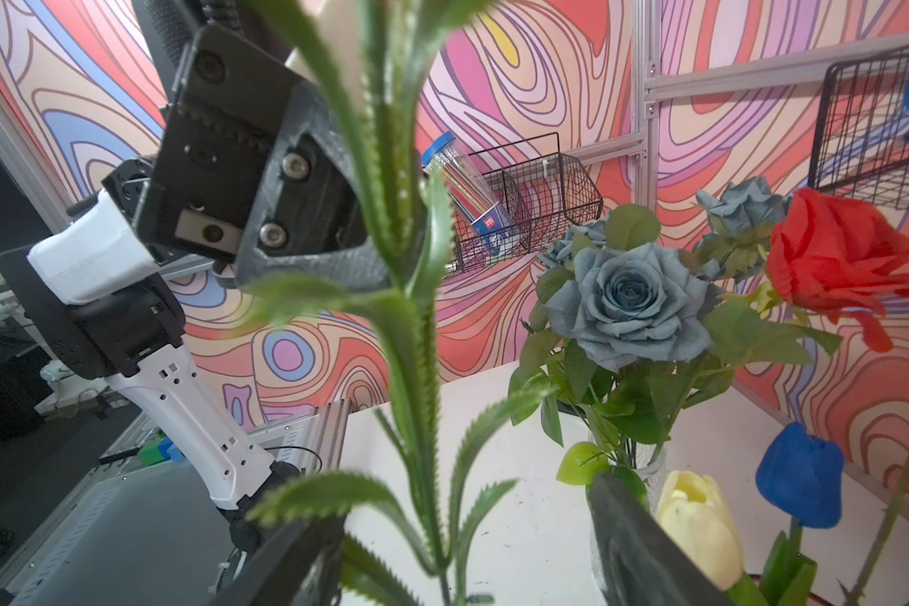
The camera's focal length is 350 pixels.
Keeping the red rose at pixel column 837, row 259 where it is, which way must the white tulip at pixel column 696, row 522 be moved to reach it, right or left?
Right.
On the screen, to get to the white tulip at pixel column 696, row 522, which vertical direction does the red rose at pixel column 837, row 259 need to take?
Down.
